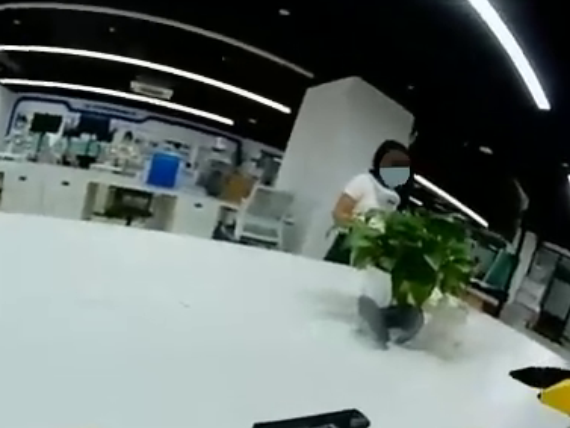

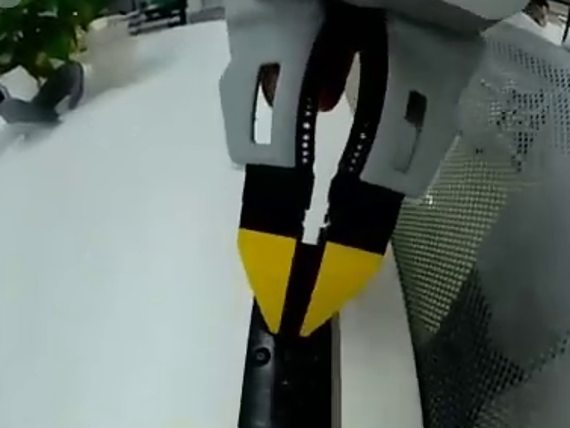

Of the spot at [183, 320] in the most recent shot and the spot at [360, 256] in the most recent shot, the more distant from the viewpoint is the spot at [183, 320] in the most recent shot.
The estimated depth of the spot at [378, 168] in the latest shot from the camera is 0.11 m.
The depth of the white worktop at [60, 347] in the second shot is 0.14 m.
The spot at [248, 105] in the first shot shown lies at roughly 4.90 m from the camera.
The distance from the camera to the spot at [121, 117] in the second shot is 0.38 m.
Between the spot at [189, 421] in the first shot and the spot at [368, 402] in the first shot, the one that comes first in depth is the spot at [189, 421] in the first shot.
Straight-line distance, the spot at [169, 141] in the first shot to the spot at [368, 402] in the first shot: 4.79 m.
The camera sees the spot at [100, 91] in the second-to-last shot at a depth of 3.99 m.
